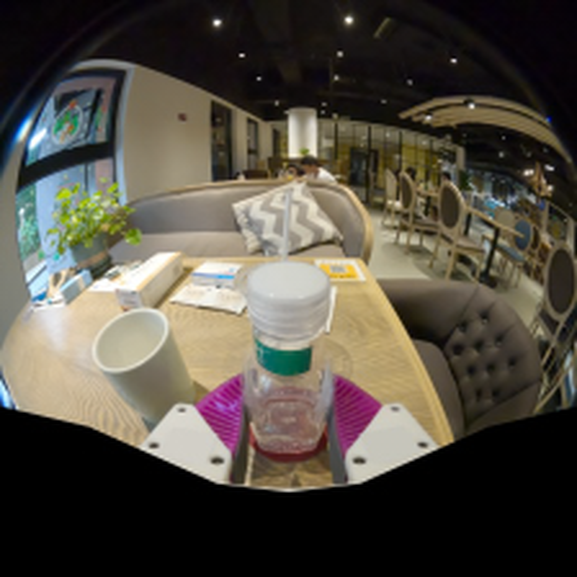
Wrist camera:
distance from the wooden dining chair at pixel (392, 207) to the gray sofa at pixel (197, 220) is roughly two thousand seven hundred ninety-nine millimetres
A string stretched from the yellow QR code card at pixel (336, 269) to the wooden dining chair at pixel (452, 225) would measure one thousand nine hundred twenty-four millimetres.
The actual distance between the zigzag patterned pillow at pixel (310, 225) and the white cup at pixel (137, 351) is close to one thousand thirty millimetres.
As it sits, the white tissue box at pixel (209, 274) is twenty-three millimetres tall.
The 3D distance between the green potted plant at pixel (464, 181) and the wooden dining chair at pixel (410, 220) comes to four thousand sixty-six millimetres.
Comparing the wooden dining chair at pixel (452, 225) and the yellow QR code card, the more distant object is the wooden dining chair.
